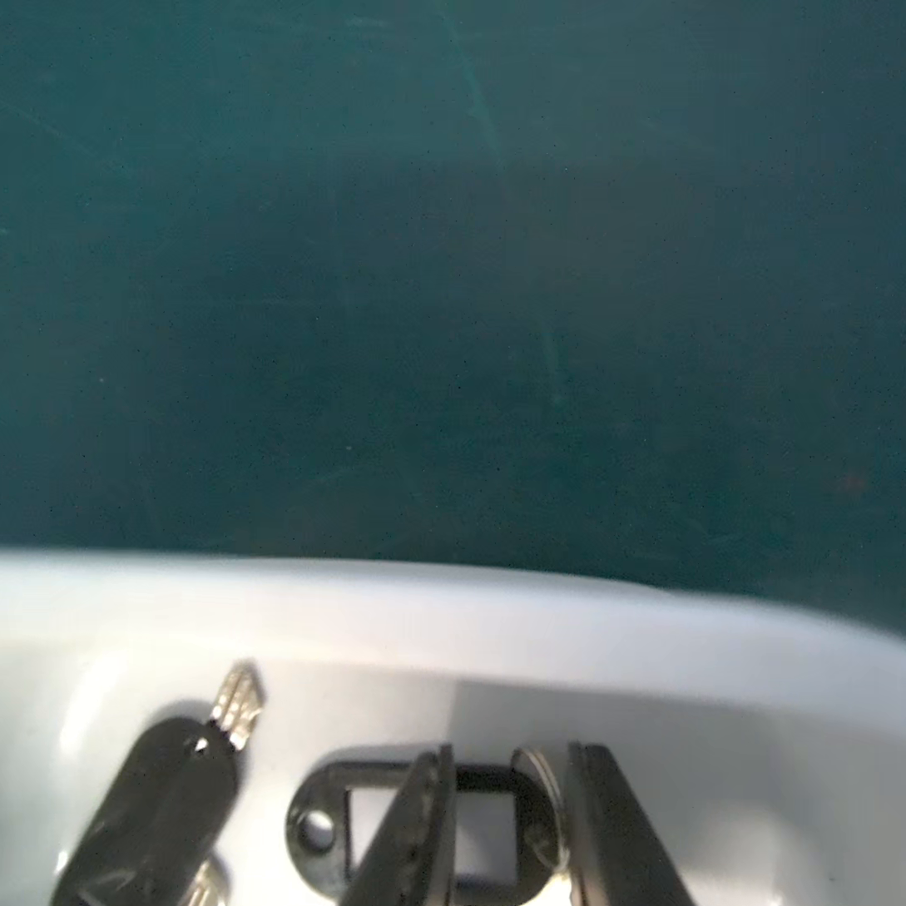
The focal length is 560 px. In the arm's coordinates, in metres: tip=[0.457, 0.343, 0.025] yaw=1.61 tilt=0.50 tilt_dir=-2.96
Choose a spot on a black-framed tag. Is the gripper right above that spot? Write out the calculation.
Black-framed tag: pixel (334, 791)
Going straight down, the gripper lands at: (502, 799)
Error right in the picture ≈ -0.030 m
Error up in the picture ≈ 0.000 m
Picture right, in the arm's axes = (cos(yaw), sin(yaw)) = (cos(1.61), sin(1.61)) = (-0.039, 0.999)
Picture up, in the arm's axes = (-sin(yaw), cos(yaw)) = (-0.999, -0.039)
Move = error right × picture right + error up × picture up = -0.030 × (-0.039, 0.999) + 0.000 × (-0.999, -0.039) = (0.001, -0.030) m
Goal = tip + move = (0.457, 0.343) + (0.001, -0.030) = (0.458, 0.313) m
Length of the move = √(0.001² + (-0.030)²) = 0.030 m
Lined up (within 0.02 m)? 0.030 ≥ 0.02, so no
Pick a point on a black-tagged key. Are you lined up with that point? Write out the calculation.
Black-tagged key: pixel (153, 830)
Going straight down, the gripper lands at: (502, 799)
Error right in the picture ≈ -0.059 m
Error up in the picture ≈ -0.005 m
Picture right, in the arm's axes = (cos(yaw), sin(yaw)) = (cos(1.61), sin(1.61)) = (-0.039, 0.999)
Picture up, in the arm's axes = (-sin(yaw), cos(yaw)) = (-0.999, -0.039)
Move = error right × picture right + error up × picture up = -0.059 × (-0.039, 0.999) + (-0.005) × (-0.999, -0.039) = (0.007, -0.059) m
Goal = tip + move = (0.457, 0.343) + (0.007, -0.059) = (0.464, 0.284) m
Length of the move = √(0.007² + (-0.059)²) = 0.059 m
Lined up (within 0.02 m)? 0.059 ≥ 0.02, so no
